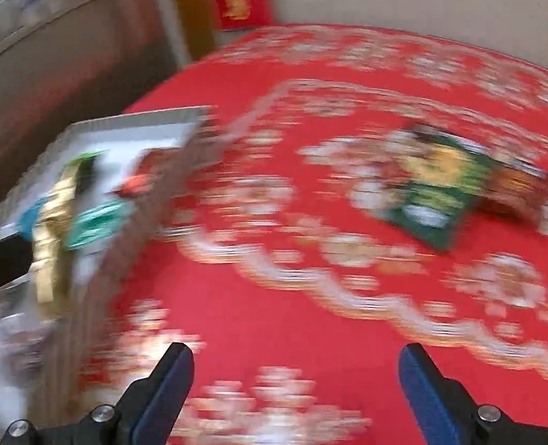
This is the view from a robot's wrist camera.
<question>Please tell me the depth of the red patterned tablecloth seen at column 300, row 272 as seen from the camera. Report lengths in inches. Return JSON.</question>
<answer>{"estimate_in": 7.9}</answer>
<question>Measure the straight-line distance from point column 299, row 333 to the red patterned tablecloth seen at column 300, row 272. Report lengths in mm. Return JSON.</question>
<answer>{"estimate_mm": 40}</answer>
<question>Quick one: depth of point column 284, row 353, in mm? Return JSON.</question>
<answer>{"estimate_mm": 167}</answer>
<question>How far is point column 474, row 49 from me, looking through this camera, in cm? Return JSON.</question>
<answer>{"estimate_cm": 44.7}</answer>
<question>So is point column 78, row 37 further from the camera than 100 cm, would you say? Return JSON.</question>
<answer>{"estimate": false}</answer>
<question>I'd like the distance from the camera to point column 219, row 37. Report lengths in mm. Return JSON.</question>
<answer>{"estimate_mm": 749}</answer>
